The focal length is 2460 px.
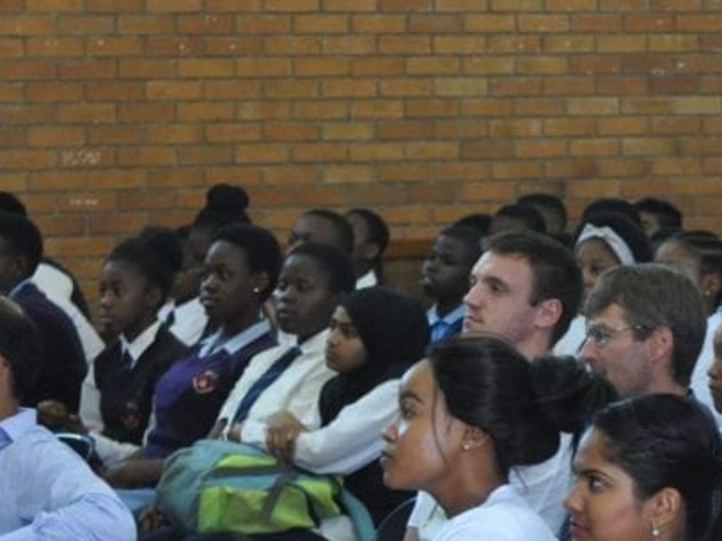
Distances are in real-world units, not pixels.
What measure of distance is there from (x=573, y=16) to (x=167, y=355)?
146 inches

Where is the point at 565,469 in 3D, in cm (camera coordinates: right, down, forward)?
(37, 36, 444)

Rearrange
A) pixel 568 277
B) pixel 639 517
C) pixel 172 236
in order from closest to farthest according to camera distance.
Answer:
pixel 639 517
pixel 568 277
pixel 172 236

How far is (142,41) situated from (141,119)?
0.32 metres

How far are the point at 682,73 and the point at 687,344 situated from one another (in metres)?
5.77

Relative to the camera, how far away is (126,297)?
7.58 metres

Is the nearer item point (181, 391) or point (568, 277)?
point (568, 277)

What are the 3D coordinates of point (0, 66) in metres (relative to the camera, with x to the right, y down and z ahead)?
(-1.44, -0.82, 9.99)

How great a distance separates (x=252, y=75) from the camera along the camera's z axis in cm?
1020

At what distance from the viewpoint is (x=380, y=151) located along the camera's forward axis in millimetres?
10325

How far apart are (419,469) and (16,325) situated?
3.91 feet

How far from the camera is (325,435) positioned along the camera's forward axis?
5.63 metres

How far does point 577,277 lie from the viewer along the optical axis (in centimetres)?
555

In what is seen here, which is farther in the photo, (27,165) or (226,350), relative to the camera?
(27,165)

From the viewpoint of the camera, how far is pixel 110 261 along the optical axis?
761 centimetres

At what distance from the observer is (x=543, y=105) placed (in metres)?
10.5

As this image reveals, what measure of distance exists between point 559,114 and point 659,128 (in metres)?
0.45

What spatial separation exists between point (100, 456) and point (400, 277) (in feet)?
11.9

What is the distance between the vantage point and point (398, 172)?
10.3 meters

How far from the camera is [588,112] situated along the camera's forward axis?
34.5 feet

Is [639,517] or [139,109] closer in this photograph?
[639,517]

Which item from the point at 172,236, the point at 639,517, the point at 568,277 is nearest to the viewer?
the point at 639,517

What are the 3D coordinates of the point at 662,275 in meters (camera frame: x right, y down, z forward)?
(0.61, 0.01, 4.98)
